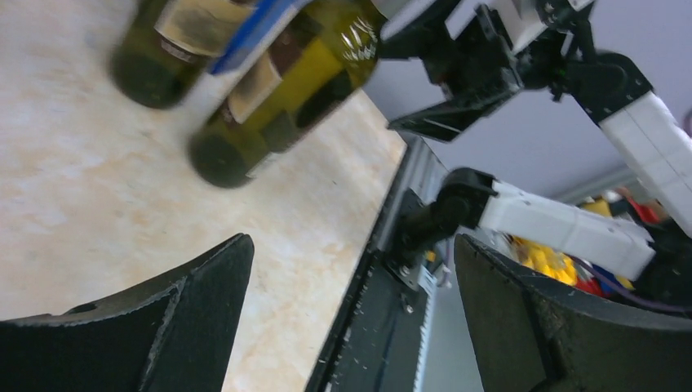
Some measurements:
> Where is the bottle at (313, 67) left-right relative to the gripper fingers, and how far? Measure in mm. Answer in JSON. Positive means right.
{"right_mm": -27}
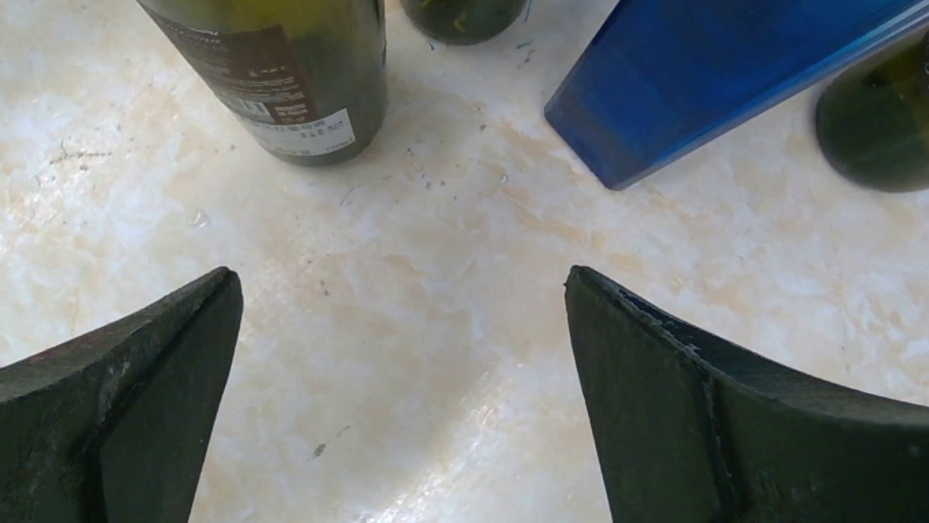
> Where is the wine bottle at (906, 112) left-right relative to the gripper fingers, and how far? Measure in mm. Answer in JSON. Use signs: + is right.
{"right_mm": 224}
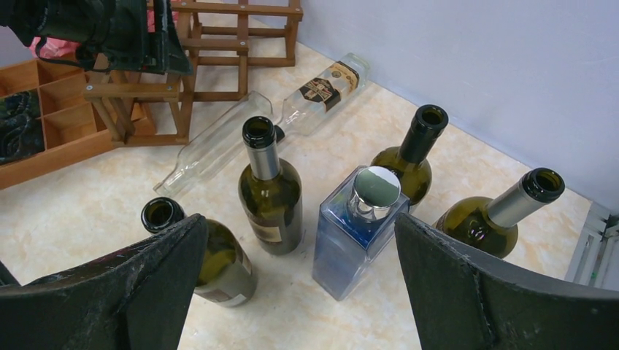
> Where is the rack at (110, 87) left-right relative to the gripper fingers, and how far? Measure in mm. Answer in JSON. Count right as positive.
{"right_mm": -278}
